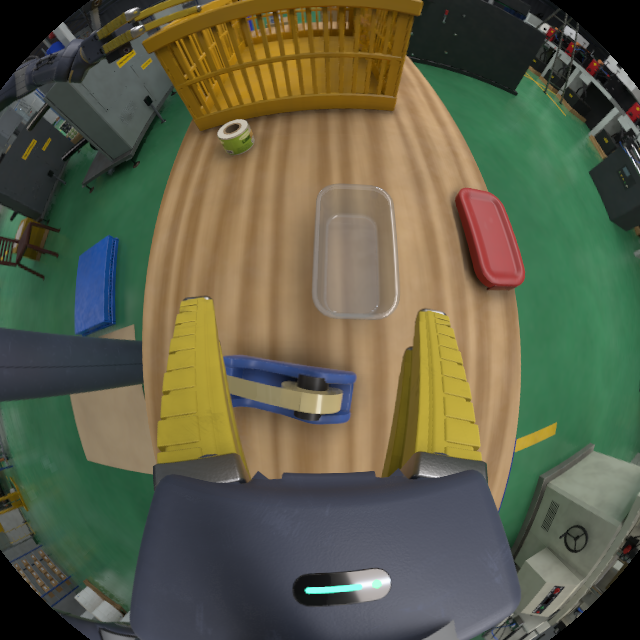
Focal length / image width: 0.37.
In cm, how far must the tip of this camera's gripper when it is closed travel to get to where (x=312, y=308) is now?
15.1

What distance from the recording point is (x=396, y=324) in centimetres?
28.9

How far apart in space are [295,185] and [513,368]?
1.425 feet

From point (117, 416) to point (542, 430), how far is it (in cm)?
262.5

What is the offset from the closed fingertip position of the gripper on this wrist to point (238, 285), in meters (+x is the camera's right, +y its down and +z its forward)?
(-0.107, -0.053, 0.157)

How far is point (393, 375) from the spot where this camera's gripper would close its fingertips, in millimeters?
176

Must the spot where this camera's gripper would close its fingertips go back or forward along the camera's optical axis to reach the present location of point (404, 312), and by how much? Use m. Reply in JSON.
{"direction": "forward", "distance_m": 0.143}

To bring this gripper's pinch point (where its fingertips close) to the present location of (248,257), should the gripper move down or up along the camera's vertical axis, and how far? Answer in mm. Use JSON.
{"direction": "up", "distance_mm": 93}

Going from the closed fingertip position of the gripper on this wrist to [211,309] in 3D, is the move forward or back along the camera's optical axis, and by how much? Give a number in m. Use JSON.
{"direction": "back", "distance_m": 0.029}

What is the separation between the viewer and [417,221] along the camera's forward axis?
303mm

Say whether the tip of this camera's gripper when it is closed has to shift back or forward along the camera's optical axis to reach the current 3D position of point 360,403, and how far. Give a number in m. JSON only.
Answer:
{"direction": "forward", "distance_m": 0.133}

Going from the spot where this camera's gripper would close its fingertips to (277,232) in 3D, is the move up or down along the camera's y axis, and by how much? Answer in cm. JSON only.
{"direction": "up", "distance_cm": 12.8}

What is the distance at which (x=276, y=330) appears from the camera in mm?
295

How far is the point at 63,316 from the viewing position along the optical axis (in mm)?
1122

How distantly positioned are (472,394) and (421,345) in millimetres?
252

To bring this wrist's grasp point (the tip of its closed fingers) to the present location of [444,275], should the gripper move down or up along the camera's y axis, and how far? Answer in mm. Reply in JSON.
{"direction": "up", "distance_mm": 68}

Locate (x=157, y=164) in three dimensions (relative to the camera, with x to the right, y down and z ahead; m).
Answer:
(-1.211, -1.159, 1.205)

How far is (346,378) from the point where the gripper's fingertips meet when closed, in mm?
119

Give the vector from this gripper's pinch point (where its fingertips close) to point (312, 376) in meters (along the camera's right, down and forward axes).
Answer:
(-0.005, 0.051, 0.091)

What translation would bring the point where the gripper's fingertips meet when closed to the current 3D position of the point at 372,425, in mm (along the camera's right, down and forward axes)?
(69, 127, 129)
